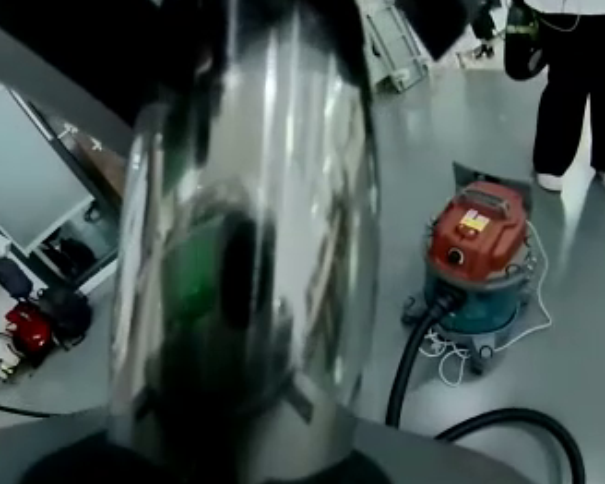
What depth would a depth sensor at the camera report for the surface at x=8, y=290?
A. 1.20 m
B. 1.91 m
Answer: A. 1.20 m
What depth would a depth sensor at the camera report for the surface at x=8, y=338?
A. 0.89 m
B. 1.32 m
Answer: B. 1.32 m
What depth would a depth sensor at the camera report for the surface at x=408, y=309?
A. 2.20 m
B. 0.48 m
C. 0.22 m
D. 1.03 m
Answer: D. 1.03 m
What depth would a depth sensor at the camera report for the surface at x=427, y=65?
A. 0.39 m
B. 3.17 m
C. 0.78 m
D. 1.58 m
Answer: B. 3.17 m
